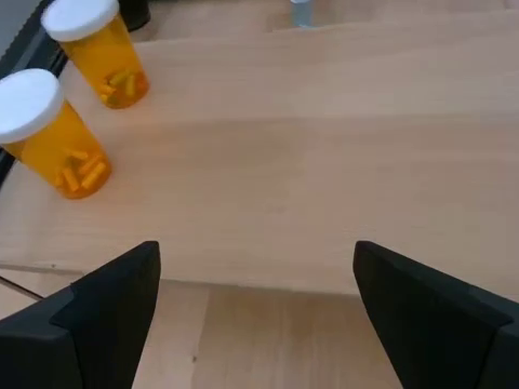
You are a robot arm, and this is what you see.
Q: lateral offset of the pale translucent cap at 17,107 from the end effector's fingertips. Measure in cm. Answer in JSON. Count left as positive.
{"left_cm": 11.2}
Looking through the wrist camera, do I go up or down to face the pale translucent cap at 17,107 head-on? Answer in JSON.
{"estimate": "up"}
how far do I still have to push forward to be even with the pale translucent cap at 17,107
Measure in cm. Answer in JSON.
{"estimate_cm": 7.9}
